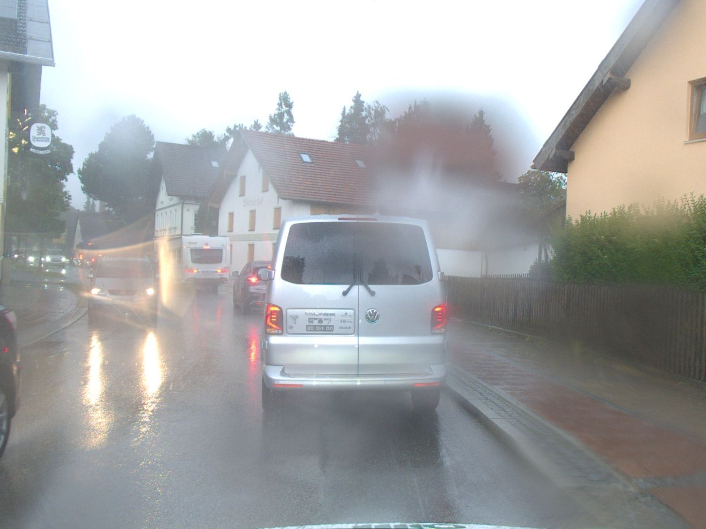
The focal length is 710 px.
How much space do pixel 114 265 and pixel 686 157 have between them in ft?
47.0

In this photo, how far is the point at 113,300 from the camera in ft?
63.3

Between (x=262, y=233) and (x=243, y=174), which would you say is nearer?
(x=262, y=233)

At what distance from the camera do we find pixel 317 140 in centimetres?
4801

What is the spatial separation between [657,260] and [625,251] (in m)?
0.98

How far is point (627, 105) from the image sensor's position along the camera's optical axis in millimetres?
16004

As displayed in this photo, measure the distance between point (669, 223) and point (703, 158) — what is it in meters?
5.56

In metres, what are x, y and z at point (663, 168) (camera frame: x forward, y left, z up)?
(15.01, -6.62, 1.95)

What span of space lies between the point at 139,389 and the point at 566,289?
7244 millimetres

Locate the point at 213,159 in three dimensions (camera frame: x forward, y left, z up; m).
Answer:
(71.18, 13.83, 9.99)

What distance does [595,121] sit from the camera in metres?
16.9

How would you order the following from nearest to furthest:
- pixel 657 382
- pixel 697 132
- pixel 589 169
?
pixel 657 382 → pixel 697 132 → pixel 589 169

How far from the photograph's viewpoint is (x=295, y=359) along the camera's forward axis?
21.6ft

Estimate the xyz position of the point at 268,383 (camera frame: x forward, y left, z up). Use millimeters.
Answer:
(6434, 757, -1022)

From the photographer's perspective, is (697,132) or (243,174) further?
(243,174)

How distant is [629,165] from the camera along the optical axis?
15.9 meters

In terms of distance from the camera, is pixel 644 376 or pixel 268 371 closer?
pixel 268 371

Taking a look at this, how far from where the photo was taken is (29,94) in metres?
30.6

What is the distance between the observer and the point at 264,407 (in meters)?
6.44

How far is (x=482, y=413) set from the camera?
261 inches

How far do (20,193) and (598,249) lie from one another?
32.3 m

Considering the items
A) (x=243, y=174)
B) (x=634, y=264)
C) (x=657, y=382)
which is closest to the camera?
(x=657, y=382)

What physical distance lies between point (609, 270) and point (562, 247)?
4.27 ft
